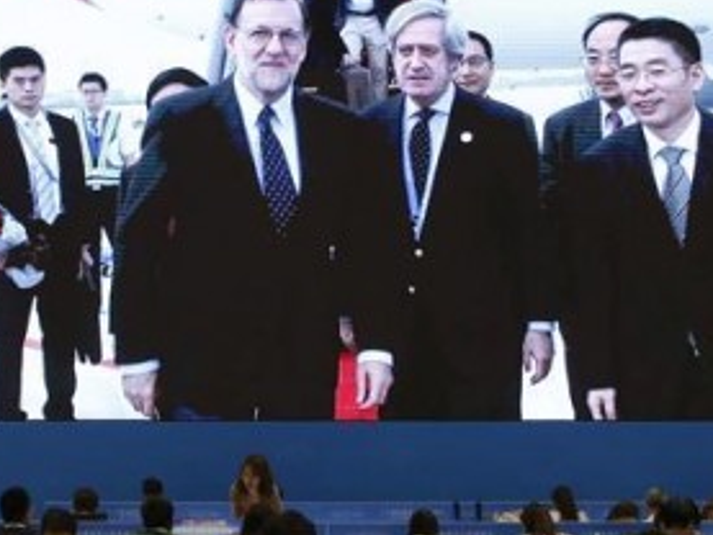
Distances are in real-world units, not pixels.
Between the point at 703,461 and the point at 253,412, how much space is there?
383 centimetres

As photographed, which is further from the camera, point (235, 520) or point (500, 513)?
point (500, 513)

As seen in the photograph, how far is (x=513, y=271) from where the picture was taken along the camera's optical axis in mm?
15050

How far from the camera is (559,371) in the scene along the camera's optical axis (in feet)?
49.3

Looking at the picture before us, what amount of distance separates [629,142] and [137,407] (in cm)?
474

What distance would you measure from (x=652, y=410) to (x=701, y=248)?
145 centimetres

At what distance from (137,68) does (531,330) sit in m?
4.03

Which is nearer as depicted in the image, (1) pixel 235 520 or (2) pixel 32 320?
(1) pixel 235 520

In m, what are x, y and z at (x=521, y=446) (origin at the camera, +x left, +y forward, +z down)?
(-1.39, 14.86, 1.51)

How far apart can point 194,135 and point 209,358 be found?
6.24ft

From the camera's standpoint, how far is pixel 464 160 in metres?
15.0

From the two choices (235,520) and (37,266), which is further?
(37,266)

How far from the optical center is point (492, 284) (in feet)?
49.3

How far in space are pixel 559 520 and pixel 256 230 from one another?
14.7 ft

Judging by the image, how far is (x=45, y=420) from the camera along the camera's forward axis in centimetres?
1474

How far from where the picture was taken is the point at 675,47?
15263 mm

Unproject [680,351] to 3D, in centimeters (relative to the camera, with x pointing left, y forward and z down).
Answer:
(-277, 1512, 72)

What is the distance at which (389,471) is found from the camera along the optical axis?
48.8 ft

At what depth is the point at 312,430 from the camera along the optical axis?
14849mm

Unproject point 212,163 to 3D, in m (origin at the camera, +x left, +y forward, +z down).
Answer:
(1.22, 14.91, -0.89)

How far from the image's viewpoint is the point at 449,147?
591 inches
